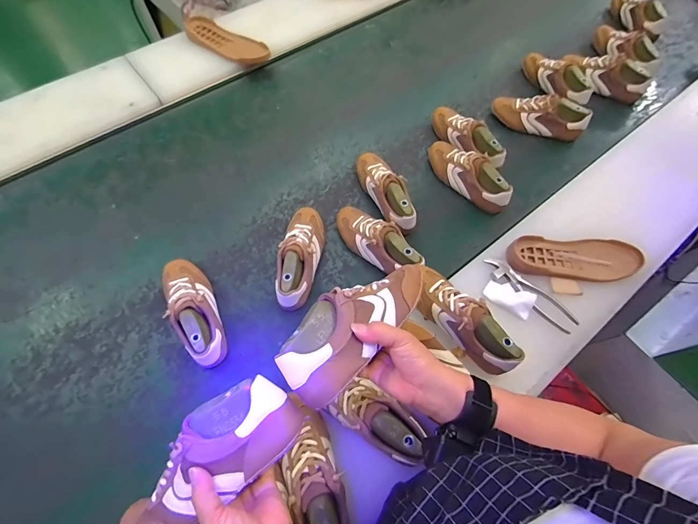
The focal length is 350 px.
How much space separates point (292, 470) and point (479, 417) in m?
0.283

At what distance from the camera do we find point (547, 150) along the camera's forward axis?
0.929 m

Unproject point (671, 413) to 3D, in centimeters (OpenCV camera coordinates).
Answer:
(71.0, 33.2, 75.9)

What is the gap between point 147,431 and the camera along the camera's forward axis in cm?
60.1

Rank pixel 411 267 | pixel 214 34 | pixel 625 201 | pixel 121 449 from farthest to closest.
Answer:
pixel 625 201 → pixel 214 34 → pixel 121 449 → pixel 411 267

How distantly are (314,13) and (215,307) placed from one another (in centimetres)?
111.7

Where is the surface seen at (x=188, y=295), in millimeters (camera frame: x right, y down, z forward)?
(-299, 62, 642)

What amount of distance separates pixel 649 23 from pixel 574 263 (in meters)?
1.032

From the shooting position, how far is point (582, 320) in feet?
2.115

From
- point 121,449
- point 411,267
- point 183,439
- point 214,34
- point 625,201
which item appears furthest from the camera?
point 625,201

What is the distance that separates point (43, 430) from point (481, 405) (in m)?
0.722

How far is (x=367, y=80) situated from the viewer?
1161 mm

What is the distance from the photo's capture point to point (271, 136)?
0.929m

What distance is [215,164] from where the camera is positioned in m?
0.883

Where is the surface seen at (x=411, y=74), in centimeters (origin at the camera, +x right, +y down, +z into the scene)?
(20.6, -61.6, 113.7)

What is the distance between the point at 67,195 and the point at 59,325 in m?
0.337

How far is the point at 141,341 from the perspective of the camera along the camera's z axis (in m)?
0.675

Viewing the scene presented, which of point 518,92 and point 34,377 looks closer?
point 34,377

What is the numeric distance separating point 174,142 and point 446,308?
82.5cm

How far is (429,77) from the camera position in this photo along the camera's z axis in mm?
1125

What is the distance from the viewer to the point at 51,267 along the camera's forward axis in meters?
0.744

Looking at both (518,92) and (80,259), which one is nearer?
(80,259)
